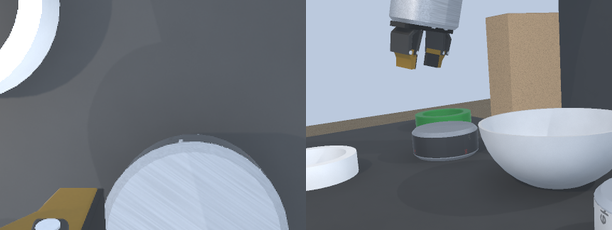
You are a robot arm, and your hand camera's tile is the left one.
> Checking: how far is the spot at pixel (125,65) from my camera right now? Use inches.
8.4
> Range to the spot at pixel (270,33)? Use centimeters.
20.4
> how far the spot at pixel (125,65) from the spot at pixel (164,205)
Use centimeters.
7.6
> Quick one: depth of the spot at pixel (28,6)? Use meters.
0.193
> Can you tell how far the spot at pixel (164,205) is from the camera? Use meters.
0.182
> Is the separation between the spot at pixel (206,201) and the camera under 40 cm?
Yes.
